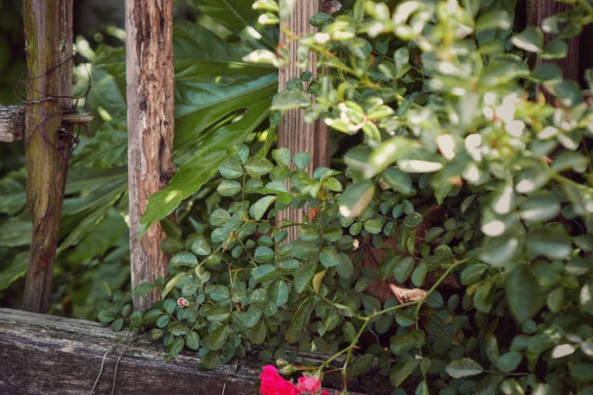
Operator: The large green leaf at pixel (204, 161) is how far from the camera?
Options: 2896 millimeters | 682 millimeters | 1104 millimeters | 1788 millimeters
Robot: 1104 millimeters
